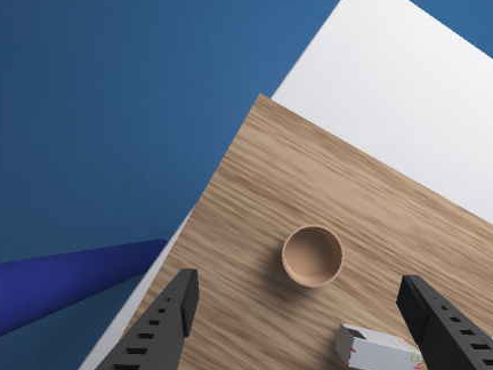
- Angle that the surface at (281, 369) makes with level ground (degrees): 0 degrees
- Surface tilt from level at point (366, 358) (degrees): 0 degrees
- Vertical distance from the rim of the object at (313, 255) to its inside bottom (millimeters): 29 millimeters
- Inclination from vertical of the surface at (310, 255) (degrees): 90 degrees
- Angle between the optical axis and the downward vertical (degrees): 7 degrees
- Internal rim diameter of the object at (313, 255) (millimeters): 62 millimeters
